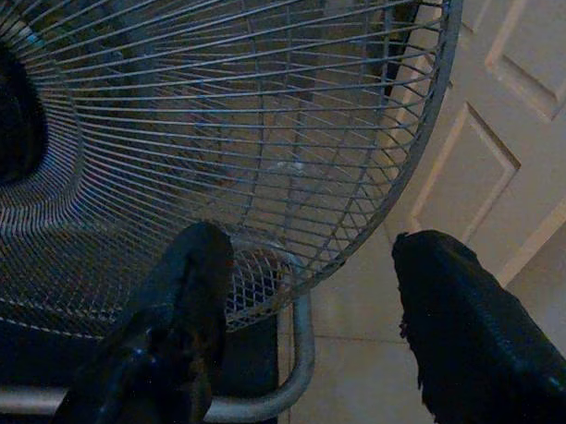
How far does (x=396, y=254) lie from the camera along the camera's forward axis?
0.102 metres

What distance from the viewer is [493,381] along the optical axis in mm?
63

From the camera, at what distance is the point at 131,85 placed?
166mm

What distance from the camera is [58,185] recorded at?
0.687 feet

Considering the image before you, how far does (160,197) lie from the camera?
0.208 meters

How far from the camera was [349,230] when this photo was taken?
0.676 ft

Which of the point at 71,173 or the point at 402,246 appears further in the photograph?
the point at 71,173

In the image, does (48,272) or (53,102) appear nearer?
(53,102)

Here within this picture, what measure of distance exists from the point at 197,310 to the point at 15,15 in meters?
0.163

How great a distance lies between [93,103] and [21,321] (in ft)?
0.548

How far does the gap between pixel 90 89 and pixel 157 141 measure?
3.7 cm

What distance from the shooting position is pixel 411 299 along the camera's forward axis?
8.8cm

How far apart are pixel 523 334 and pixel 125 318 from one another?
0.220ft

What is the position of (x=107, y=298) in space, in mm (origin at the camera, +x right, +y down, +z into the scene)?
(-114, 57, 245)

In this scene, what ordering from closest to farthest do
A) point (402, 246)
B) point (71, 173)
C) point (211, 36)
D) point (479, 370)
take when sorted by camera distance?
point (479, 370) < point (402, 246) < point (211, 36) < point (71, 173)

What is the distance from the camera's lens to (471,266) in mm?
75

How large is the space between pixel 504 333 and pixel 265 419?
0.333 metres

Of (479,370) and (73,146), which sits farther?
(73,146)

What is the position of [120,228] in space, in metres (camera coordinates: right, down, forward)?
(-0.097, 0.010, 0.224)

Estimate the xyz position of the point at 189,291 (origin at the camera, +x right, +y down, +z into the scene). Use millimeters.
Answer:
(-17, 14, 68)

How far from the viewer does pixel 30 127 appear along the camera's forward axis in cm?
17.8

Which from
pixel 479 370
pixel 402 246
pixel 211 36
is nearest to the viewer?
pixel 479 370

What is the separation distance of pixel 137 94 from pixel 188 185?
2.07 inches
